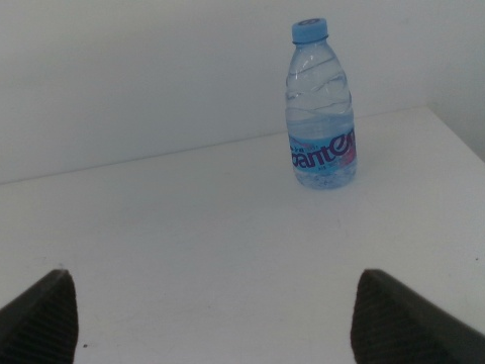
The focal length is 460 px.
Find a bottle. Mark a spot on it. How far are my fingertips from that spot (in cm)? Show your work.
Where the fingertips would meet: pixel (212, 307), depth ~ 11.9 cm
Bottle: pixel (317, 94), depth ~ 42.9 cm
Ahead = object depth - fingertip depth = 42.9 - 11.9 = 31.0 cm
Right of the fingertips ~ 11.7 cm
Down from the fingertips ~ -11.7 cm
Straight-line distance = sqrt(ahead**2 + right**2 + down**2) = sqrt(31.0**2 + 11.7**2 + (-11.7)**2) = 35.1 cm
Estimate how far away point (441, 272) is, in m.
0.332
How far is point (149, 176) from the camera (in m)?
0.596
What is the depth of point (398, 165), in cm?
47.6
